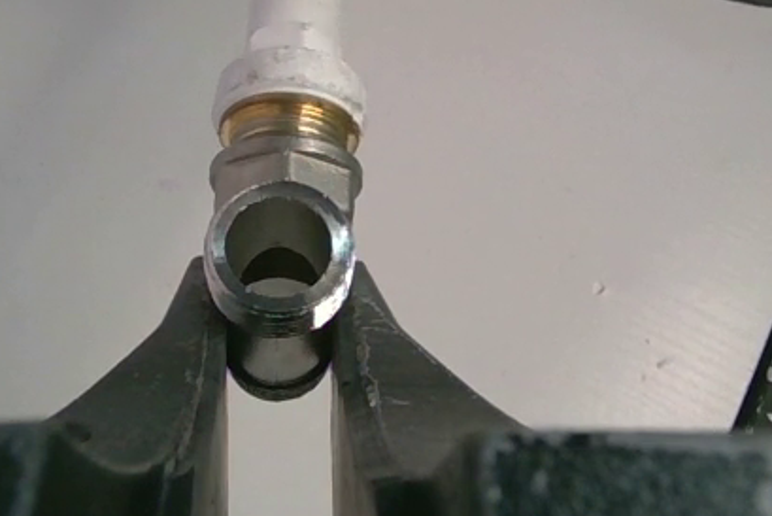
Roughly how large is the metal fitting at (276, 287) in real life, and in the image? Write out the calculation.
Actual size ≈ 5.0 cm
Edge pixels: (268, 397), (292, 97)
Size in pixels = sqrt((292 - 268)^2 + (397 - 97)^2) = 301 px
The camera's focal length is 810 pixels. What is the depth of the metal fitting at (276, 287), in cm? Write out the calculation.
Depth = focal length * actual size / size in pixels = 810 * 5.0 / 301 = 13.5 cm
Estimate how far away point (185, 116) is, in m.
0.38
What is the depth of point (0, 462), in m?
0.03
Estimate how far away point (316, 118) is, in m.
0.14
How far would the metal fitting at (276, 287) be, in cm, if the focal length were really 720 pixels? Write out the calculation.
Depth = focal length * actual size / size in pixels = 720 * 5.0 / 301 = 12.0 cm
